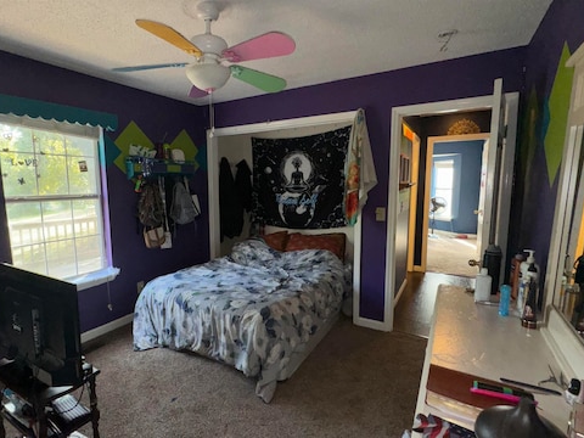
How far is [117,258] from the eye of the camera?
293 centimetres

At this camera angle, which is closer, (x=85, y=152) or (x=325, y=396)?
(x=325, y=396)

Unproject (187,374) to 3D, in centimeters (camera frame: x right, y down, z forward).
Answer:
(-76, 113, 228)

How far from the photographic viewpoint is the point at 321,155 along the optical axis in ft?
12.0

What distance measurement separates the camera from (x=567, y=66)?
1375 millimetres

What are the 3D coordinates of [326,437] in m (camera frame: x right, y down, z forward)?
(0.18, 1.19, 1.79)

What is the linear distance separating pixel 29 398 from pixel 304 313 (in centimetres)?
168

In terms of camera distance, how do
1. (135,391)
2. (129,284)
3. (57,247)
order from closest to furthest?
(135,391), (57,247), (129,284)

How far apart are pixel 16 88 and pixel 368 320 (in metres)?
3.44

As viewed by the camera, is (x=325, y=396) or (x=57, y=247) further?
(x=57, y=247)

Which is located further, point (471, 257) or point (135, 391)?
point (471, 257)

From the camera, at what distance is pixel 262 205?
13.3ft

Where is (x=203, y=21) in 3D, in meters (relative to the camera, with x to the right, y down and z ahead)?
(-0.51, -1.12, 1.79)

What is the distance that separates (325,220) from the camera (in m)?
3.74

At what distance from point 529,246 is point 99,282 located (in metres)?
3.18

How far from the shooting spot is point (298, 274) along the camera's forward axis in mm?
2997

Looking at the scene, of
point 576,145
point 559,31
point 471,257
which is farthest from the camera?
point 471,257

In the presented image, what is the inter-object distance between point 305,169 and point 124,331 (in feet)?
8.28

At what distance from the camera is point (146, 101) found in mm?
3109

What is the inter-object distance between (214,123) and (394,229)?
7.57 ft

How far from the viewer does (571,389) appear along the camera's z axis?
905mm

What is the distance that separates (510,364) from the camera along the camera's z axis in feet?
3.82

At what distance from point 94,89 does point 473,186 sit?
789cm
